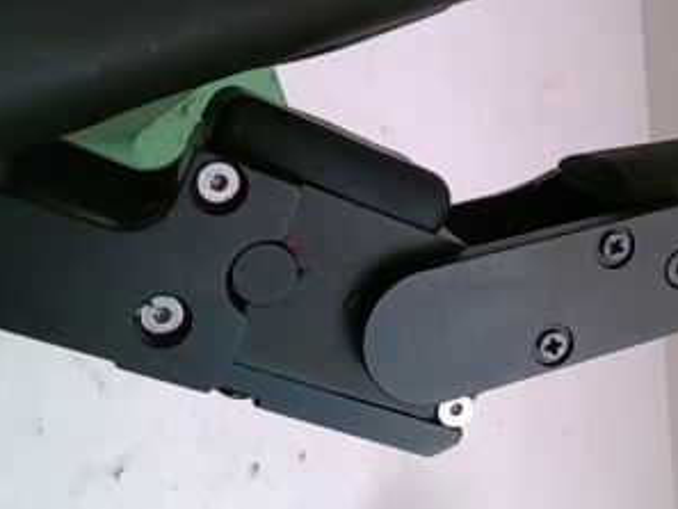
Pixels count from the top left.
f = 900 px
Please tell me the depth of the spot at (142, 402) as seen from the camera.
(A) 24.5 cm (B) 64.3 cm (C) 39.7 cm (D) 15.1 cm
A
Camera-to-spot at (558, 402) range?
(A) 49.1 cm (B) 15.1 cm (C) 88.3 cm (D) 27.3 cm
A
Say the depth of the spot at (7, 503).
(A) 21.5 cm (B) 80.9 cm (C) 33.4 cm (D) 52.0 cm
A
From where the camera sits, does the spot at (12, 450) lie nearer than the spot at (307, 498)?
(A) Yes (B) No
A
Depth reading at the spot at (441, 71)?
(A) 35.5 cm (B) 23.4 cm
A
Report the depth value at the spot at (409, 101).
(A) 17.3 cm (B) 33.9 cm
B
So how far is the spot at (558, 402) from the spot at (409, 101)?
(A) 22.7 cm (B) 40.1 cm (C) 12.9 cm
A
